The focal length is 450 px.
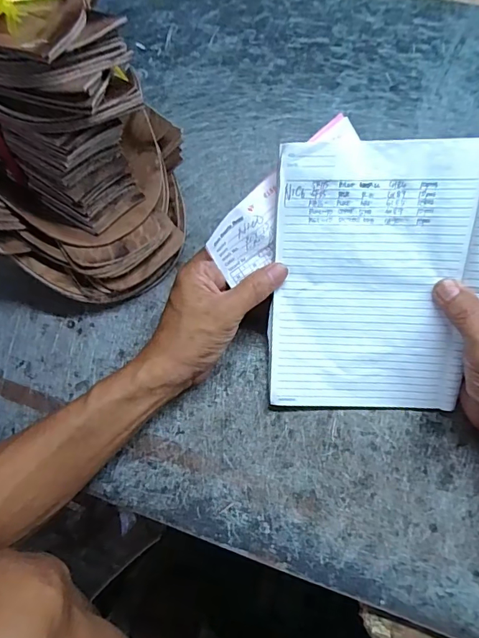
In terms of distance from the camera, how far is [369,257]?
0.350 meters

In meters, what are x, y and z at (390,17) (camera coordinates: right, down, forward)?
(0.166, -0.330, 0.547)

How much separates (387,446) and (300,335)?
11.3 centimetres

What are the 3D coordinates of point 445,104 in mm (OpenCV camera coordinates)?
(209, -215, 497)

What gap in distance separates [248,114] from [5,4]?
0.865ft

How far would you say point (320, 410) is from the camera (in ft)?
1.209

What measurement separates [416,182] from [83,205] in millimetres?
247

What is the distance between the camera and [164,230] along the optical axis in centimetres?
39.1

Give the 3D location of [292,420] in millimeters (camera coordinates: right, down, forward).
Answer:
(43, 85, 364)

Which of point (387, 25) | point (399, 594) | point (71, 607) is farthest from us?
point (387, 25)

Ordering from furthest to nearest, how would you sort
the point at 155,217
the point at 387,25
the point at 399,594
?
the point at 387,25 > the point at 155,217 > the point at 399,594

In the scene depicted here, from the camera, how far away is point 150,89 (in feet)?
1.647

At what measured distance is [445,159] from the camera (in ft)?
1.066

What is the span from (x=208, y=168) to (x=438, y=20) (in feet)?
1.041

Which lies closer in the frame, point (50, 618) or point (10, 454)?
point (50, 618)

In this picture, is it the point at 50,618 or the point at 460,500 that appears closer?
the point at 50,618

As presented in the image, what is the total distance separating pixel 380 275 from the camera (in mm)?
353

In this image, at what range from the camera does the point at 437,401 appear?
1.185ft

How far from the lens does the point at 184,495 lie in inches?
13.24

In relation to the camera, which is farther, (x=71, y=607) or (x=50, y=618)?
(x=71, y=607)

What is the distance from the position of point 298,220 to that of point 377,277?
0.074m

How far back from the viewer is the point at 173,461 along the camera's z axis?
34.8 centimetres

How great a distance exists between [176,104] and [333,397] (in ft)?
1.136
